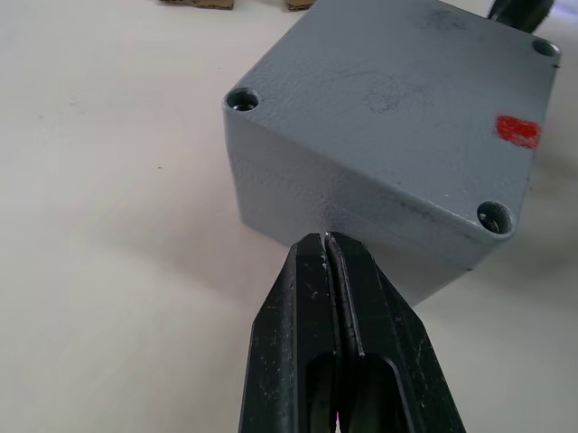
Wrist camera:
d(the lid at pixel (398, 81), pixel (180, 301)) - 4 inches
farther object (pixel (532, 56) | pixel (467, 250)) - pixel (532, 56)
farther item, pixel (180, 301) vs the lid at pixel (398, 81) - pixel (180, 301)
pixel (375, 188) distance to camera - 3 inches
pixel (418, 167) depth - 3 inches
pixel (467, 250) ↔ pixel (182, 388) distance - 4 inches
